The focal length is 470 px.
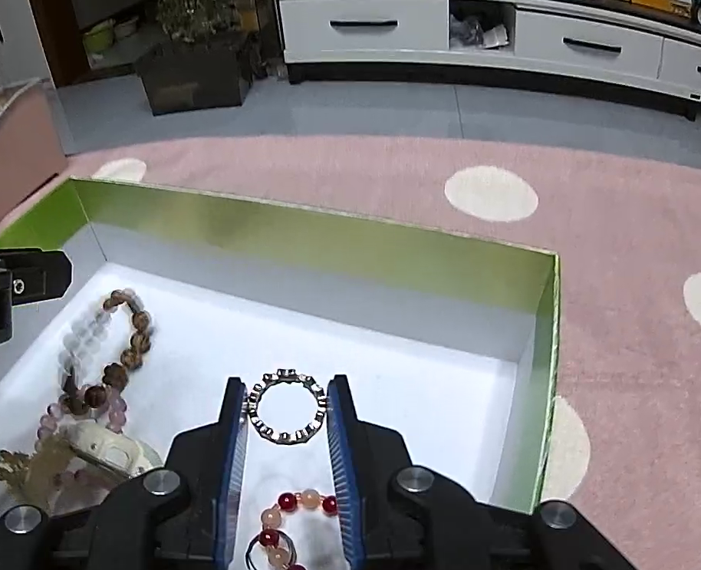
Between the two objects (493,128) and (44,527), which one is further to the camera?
(493,128)

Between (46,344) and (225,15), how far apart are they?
5.811ft

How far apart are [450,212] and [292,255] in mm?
146

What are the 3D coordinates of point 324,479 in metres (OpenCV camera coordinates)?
(-0.009, 0.084, 0.191)

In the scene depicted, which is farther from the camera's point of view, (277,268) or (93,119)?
(93,119)

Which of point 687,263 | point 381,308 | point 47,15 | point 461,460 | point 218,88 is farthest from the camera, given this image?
point 47,15

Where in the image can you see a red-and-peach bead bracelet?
(335,548)

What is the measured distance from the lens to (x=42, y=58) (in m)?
1.97

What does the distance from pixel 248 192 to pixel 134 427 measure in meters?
0.21

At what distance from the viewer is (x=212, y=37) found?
1.54 metres

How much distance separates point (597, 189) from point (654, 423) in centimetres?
20.9

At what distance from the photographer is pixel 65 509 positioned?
0.17m

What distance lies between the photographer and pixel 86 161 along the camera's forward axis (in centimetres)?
42.0

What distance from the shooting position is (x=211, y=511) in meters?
0.07

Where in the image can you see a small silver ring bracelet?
(287, 408)

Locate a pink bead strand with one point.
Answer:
[58, 426]

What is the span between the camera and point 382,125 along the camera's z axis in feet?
4.62

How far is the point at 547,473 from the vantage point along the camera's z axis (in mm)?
187

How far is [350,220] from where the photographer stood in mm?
202

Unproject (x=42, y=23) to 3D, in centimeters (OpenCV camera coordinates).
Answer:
(-160.3, -141.1, 183.8)

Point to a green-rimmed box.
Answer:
(542, 357)
